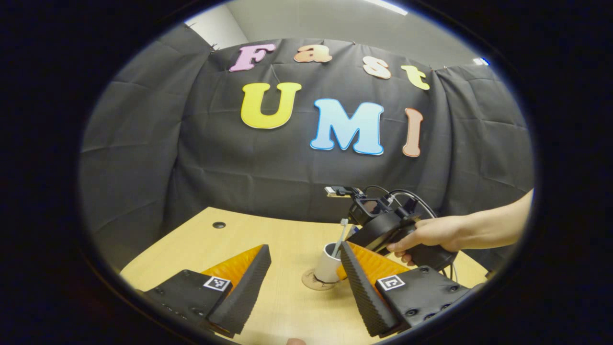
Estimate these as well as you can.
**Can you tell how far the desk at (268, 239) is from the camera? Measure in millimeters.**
539 millimeters

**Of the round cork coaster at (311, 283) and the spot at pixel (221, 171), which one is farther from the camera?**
The spot at pixel (221, 171)

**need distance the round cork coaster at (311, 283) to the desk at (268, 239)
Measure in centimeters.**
27.6 centimeters

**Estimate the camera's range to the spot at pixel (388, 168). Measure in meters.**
0.797 meters

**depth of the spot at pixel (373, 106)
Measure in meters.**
0.774 meters

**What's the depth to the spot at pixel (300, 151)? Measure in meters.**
0.824 meters

